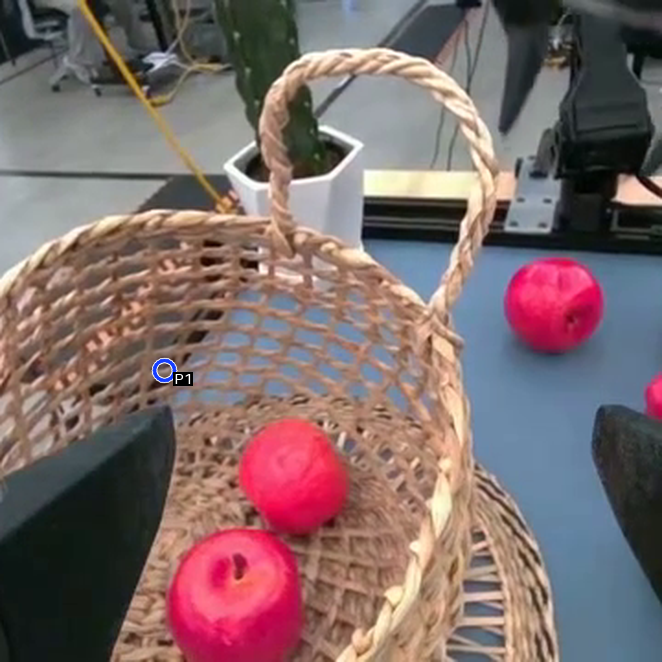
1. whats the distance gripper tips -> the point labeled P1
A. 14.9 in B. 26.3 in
A
